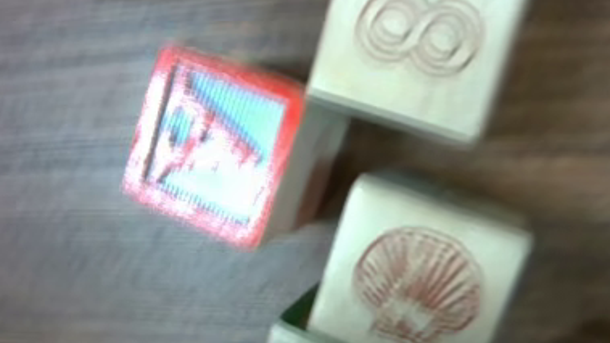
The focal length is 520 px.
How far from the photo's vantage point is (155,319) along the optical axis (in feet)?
0.461

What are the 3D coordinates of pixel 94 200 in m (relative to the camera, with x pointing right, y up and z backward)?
(-0.055, -0.008, -0.145)

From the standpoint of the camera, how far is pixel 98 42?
0.464 ft

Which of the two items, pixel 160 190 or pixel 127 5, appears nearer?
pixel 160 190

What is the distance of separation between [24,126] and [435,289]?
0.122 meters

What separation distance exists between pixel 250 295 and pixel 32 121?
0.076 meters

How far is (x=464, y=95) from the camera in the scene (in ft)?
0.266

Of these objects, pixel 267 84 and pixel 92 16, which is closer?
pixel 267 84

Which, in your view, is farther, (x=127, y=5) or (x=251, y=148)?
(x=127, y=5)

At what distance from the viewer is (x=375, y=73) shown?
85 millimetres

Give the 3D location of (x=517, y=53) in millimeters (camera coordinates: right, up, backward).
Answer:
(44, 25, -106)

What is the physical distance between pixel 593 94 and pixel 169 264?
0.108 meters

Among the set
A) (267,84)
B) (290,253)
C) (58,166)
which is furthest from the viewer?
(58,166)

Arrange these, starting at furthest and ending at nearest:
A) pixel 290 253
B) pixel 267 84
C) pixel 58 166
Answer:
pixel 58 166, pixel 290 253, pixel 267 84

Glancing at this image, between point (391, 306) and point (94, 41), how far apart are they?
104 mm

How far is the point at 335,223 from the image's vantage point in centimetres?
12.2

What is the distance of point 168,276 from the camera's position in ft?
0.454

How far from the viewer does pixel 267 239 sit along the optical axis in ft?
0.327

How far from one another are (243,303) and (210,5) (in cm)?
7.2

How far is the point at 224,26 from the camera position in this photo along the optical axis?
0.129m

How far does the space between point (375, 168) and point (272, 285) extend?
0.039 meters

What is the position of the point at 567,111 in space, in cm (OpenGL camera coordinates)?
(5.4, 1.2, -10.3)

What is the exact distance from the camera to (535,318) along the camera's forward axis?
4.20 inches
